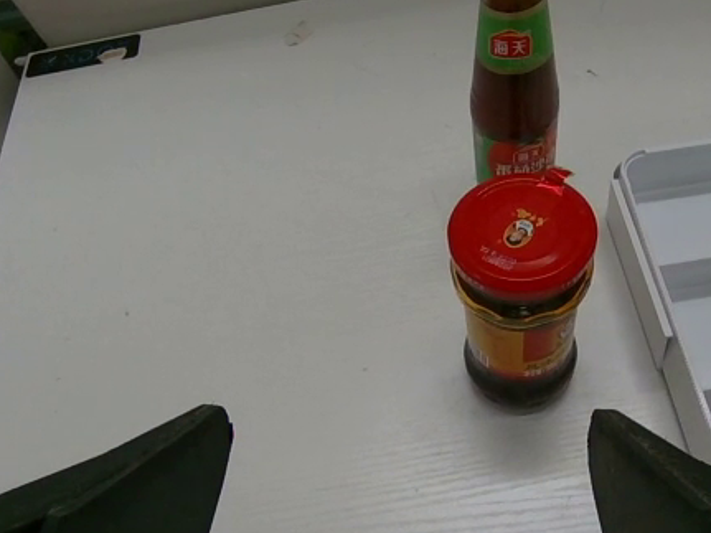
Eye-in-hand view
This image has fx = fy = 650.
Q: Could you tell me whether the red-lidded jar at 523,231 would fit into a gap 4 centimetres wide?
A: no
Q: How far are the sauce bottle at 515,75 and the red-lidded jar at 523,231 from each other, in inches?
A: 4.5 inches
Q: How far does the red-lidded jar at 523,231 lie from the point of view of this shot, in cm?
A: 28.2 centimetres
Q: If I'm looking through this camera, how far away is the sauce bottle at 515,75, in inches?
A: 13.5 inches
